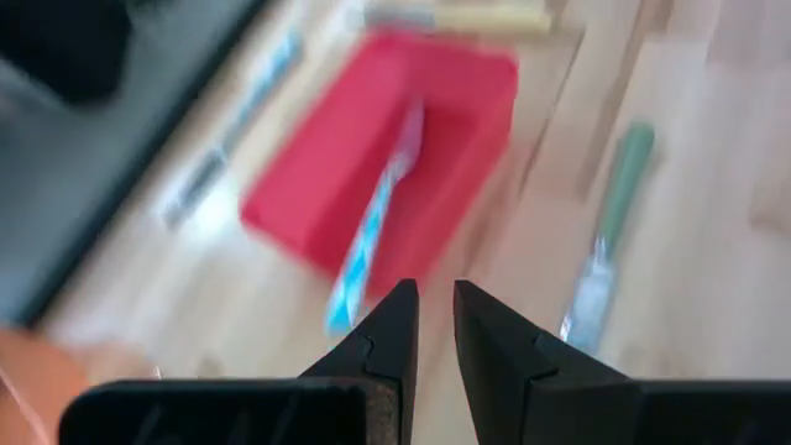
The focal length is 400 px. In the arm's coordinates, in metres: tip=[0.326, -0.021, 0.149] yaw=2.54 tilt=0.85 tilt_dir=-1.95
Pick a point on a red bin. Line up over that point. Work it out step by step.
Red bin: pixel (303, 205)
Spot straight below the gripper: (479, 370)
Gap right in the picture ~ -0.131 m
Gap up in the picture ~ 0.134 m
Picture right, in the arm's axes = (cos(yaw), sin(yaw)) = (cos(2.54), sin(2.54)) = (-0.824, 0.566)
Picture up, in the arm's axes = (-sin(yaw), cos(yaw)) = (-0.566, -0.824)
Move = gap right * picture right + gap up * picture up = -0.131 * (-0.824, 0.566) + 0.134 * (-0.566, -0.824) = (0.032, -0.185) m
Goal = tip + move = (0.326, -0.021) + (0.032, -0.185) = (0.358, -0.206) m
Length of the move = sqrt(0.032**2 + (-0.185)**2) = 0.188 m
Lined up before moving (within 0.02 m)? 0.188 >= 0.02, so no
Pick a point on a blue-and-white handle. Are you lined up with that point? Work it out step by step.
Blue-and-white handle: pixel (347, 296)
Spot straight below the gripper: (479, 370)
Gap right in the picture ~ -0.059 m
Gap up in the picture ~ 0.030 m
Picture right, in the arm's axes = (cos(yaw), sin(yaw)) = (cos(2.54), sin(2.54)) = (-0.824, 0.566)
Picture up, in the arm's axes = (-sin(yaw), cos(yaw)) = (-0.566, -0.824)
Move = gap right * picture right + gap up * picture up = -0.059 * (-0.824, 0.566) + 0.030 * (-0.566, -0.824) = (0.032, -0.058) m
Goal = tip + move = (0.326, -0.021) + (0.032, -0.058) = (0.358, -0.079) m
Length of the move = sqrt(0.032**2 + (-0.058)**2) = 0.066 m
Lined up (within 0.02 m)? 0.066 >= 0.02, so no
